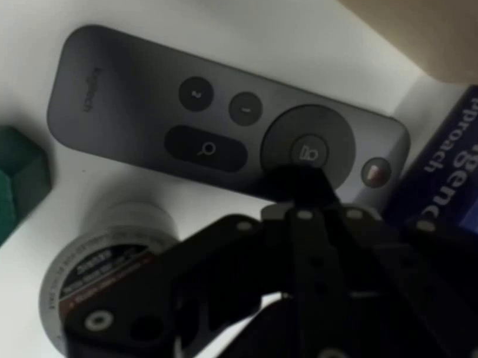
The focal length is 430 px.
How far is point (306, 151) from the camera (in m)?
0.174
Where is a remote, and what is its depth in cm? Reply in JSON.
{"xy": [220, 117], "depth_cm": 16.8}
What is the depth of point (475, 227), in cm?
14.7
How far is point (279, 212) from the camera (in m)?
0.146
